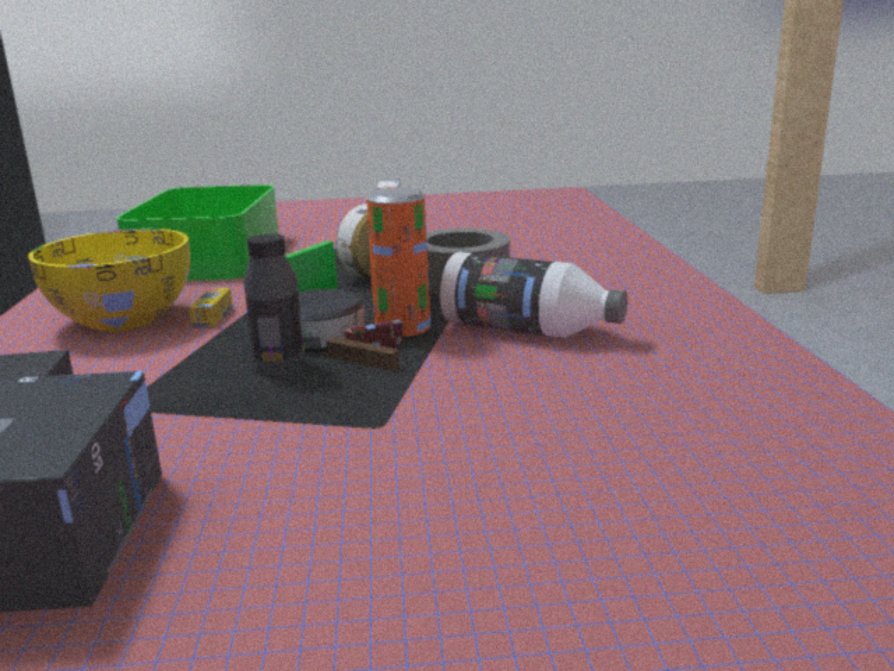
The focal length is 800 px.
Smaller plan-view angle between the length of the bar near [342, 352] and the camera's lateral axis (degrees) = 31
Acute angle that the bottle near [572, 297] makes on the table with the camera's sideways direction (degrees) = 27
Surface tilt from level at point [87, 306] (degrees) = 65
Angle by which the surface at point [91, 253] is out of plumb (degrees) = 7
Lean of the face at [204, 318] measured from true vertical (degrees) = 1
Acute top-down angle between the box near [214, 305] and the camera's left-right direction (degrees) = 87
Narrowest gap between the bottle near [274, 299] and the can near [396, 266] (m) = 0.081
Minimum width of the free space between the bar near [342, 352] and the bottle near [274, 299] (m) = 0.021
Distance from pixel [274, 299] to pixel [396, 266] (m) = 0.121
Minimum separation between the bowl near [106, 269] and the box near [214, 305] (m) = 0.018
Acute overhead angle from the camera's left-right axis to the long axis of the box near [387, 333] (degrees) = 27
